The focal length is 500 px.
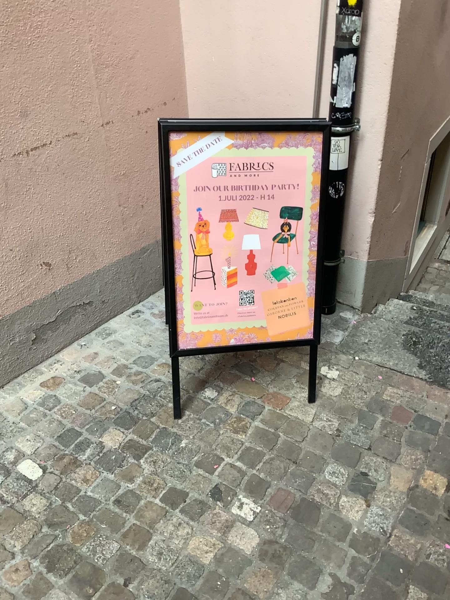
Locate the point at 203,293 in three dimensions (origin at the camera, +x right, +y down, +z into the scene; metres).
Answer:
(-0.08, 0.00, 1.95)

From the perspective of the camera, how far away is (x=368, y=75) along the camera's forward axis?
2107 millimetres

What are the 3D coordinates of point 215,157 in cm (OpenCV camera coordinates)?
(-3, -50, 184)

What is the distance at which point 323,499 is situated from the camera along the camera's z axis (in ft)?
5.67

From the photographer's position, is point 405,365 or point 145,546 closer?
point 145,546

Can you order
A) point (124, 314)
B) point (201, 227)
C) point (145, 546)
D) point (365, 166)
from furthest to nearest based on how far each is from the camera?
point (124, 314)
point (365, 166)
point (201, 227)
point (145, 546)

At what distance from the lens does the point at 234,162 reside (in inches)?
72.8

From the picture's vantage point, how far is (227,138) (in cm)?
183

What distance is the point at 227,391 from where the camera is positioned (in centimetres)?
221

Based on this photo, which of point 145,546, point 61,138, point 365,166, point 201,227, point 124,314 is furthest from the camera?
point 124,314

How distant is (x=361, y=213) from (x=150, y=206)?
1075 millimetres

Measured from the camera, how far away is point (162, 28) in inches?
92.5

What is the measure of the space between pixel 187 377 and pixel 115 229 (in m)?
0.83

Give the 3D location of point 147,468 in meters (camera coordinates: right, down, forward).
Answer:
(-0.28, 0.64, 1.82)

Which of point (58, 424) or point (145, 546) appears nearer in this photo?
point (145, 546)

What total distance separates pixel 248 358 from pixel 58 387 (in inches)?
34.8

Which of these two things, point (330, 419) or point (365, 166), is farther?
point (365, 166)

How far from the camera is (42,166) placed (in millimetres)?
2014

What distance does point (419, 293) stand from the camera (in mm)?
3838

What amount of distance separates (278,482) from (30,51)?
71.4 inches

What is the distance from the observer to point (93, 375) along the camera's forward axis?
89.1 inches

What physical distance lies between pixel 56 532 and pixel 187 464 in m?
0.49

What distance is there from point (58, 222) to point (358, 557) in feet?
5.63
